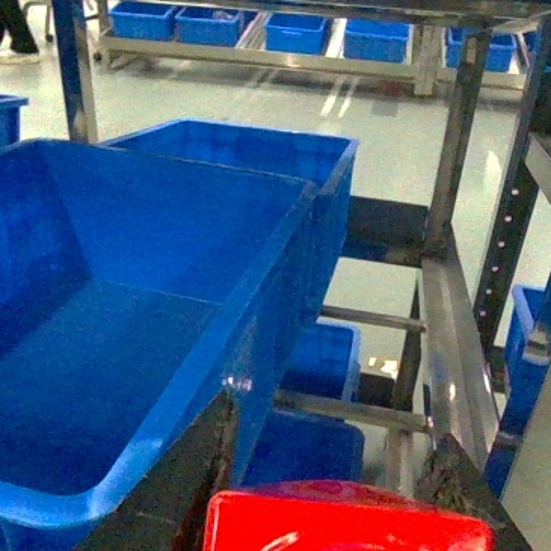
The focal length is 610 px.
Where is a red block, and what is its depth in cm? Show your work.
Pixel: (304, 535)
Endpoints: (206, 536), (491, 536)
Span in pixels = 491 - 206 = 285 px
Actual span ≈ 3.0 cm
Distance from the camera = focal length × actual span / span in pixels = 610 × 3.0 / 285 = 6.4 cm
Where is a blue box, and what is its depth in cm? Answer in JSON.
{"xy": [12, 326], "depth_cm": 60.5}
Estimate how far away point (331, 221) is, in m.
0.754
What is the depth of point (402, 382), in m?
1.204
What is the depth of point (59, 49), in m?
1.012
